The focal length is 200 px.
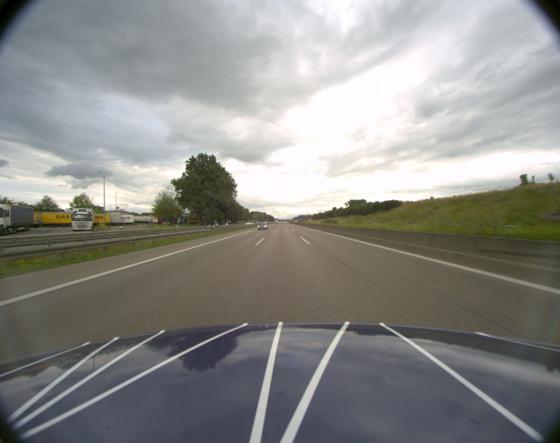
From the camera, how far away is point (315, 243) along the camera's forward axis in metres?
14.4

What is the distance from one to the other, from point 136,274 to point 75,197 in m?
106

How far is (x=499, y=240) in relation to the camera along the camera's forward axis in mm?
5951

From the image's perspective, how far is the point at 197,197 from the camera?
58742 millimetres

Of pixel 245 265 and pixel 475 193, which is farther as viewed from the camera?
pixel 475 193

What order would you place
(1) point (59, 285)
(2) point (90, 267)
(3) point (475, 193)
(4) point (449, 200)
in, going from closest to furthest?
(1) point (59, 285)
(2) point (90, 267)
(3) point (475, 193)
(4) point (449, 200)

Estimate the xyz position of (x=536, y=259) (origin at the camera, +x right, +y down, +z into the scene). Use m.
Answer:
(6.18, 0.87, 4.76)

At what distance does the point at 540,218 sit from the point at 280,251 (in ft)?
134

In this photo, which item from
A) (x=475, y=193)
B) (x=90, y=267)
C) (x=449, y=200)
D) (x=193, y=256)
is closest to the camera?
(x=90, y=267)

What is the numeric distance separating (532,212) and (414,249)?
39.2 metres

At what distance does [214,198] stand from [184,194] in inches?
366

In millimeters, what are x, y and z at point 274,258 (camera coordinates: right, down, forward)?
(-292, 1571, 8992)

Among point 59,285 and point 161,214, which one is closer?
point 59,285

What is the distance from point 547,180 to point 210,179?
73796 millimetres

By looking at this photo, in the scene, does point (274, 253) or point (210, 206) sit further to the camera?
point (210, 206)

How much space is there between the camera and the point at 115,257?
33.0 ft

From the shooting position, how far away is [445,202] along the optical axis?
53788 mm

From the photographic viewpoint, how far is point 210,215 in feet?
198

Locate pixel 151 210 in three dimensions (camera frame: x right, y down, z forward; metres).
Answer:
(-37.86, -3.86, 57.46)

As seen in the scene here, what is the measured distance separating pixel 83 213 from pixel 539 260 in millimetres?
50342

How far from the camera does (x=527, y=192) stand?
1404 inches

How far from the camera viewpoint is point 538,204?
103 ft

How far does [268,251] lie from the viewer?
10.9 m
